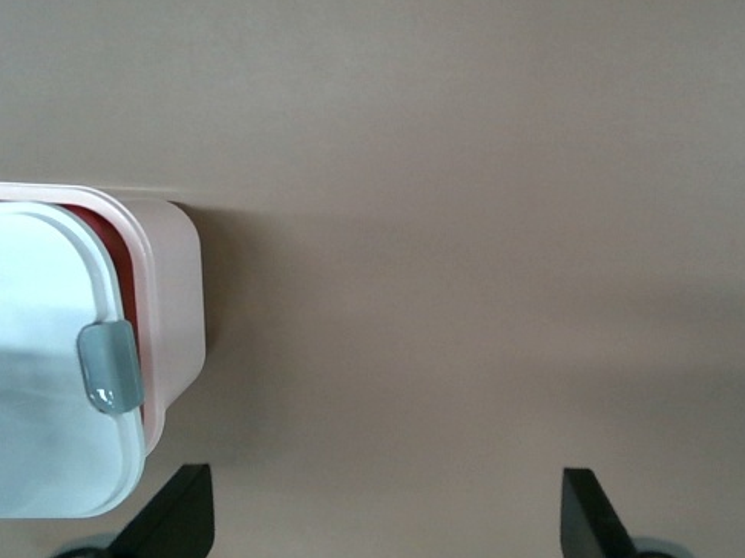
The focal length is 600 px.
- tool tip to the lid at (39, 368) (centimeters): 36.3
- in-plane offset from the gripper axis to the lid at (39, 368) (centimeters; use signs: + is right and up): -26.3, -4.0
